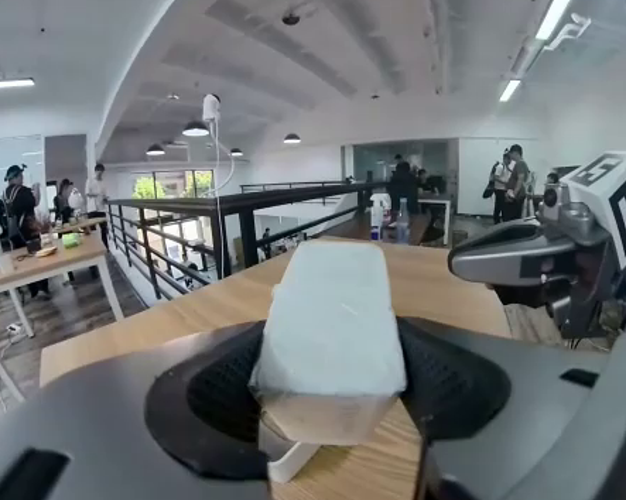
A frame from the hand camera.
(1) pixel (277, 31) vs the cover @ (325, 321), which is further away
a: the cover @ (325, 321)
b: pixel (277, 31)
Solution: b: pixel (277, 31)
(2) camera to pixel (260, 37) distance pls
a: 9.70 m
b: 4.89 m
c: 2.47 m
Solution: c: 2.47 m
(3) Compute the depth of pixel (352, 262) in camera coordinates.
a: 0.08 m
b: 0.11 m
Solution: b: 0.11 m
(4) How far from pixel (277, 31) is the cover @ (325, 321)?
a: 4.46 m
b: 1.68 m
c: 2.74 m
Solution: a: 4.46 m
